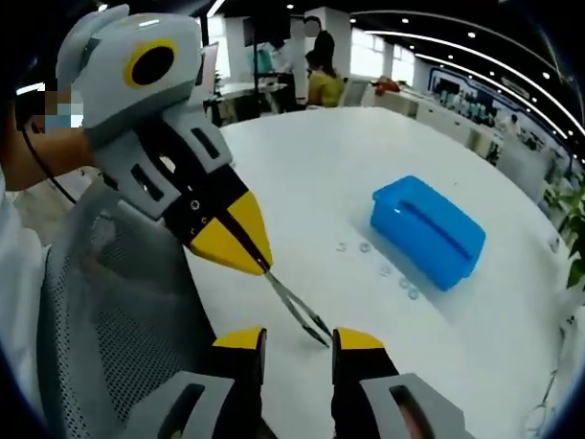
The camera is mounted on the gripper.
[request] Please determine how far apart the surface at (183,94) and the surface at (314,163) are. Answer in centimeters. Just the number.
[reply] 34.9
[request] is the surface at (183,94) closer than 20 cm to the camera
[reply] Yes.
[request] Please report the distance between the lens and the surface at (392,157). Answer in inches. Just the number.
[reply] 18.3
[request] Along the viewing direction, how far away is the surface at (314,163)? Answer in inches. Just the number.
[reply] 16.7
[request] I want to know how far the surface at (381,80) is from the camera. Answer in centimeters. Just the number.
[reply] 234.2
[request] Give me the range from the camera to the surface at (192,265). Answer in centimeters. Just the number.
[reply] 23.8
